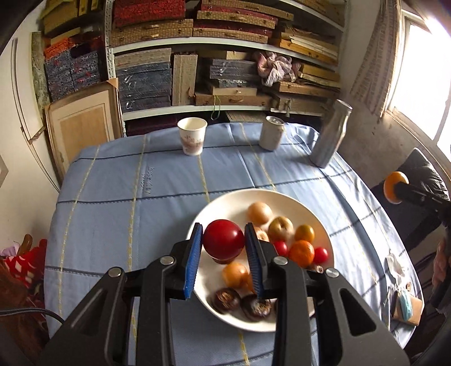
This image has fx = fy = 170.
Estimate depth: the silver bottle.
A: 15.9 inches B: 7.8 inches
A
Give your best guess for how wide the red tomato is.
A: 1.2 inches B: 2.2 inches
A
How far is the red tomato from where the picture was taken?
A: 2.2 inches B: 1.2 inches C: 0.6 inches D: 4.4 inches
D
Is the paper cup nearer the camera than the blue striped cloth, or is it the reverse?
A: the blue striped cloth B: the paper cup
A
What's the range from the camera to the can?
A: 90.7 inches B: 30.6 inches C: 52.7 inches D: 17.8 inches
D
